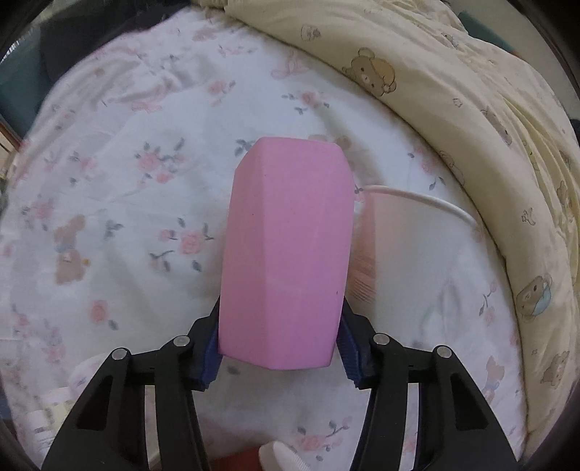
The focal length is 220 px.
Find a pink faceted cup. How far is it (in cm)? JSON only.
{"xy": [286, 254], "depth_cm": 7.9}
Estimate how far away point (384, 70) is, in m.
0.151
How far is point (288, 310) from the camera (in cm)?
7.7
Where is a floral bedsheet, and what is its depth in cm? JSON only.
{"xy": [119, 202], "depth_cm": 15.3}
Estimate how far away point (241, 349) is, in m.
0.078
